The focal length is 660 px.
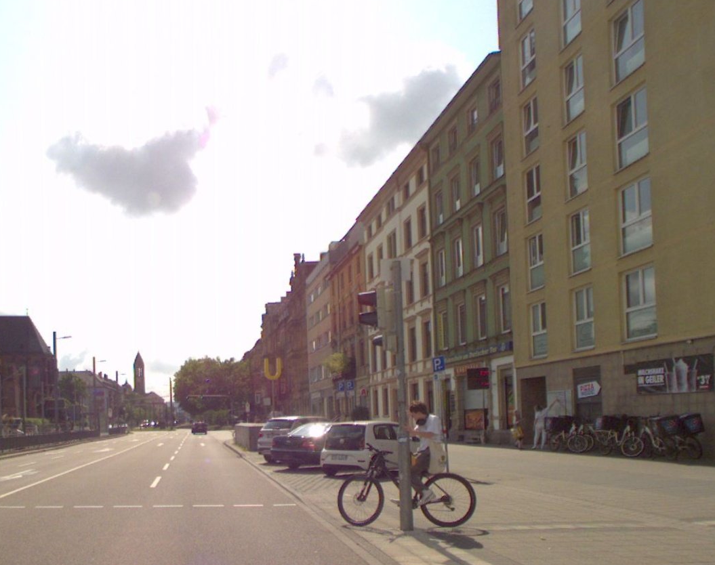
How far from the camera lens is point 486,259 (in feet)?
111

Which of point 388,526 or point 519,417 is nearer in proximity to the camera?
point 388,526

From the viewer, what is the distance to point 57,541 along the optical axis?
23.2 feet

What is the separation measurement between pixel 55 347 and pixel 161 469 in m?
32.8

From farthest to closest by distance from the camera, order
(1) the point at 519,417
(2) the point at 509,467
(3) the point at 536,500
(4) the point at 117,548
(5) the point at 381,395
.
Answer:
1. (5) the point at 381,395
2. (1) the point at 519,417
3. (2) the point at 509,467
4. (3) the point at 536,500
5. (4) the point at 117,548

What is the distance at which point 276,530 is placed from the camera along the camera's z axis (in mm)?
8390

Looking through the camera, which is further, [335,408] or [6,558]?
[335,408]

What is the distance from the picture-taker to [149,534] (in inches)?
308

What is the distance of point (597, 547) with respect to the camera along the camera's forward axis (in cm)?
770

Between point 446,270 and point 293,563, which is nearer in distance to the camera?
point 293,563

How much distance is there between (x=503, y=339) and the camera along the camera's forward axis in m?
31.7

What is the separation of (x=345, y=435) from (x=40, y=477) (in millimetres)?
8635

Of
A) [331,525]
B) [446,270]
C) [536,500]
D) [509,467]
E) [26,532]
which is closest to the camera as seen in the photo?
[26,532]

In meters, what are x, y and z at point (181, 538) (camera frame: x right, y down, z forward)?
(-2.18, 3.12, 7.60)

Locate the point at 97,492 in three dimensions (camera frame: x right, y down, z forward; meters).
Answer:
(-5.50, 4.29, 12.65)

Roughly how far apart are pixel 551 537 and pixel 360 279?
47526 millimetres

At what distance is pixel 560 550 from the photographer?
7431 mm

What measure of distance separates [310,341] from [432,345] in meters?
39.6

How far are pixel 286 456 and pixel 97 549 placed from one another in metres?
12.7

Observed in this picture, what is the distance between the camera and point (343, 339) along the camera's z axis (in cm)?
6000

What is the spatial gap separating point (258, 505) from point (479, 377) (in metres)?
22.0

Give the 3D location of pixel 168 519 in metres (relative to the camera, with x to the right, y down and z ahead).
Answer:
(-2.84, 3.48, 9.20)

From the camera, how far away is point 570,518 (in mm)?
9942
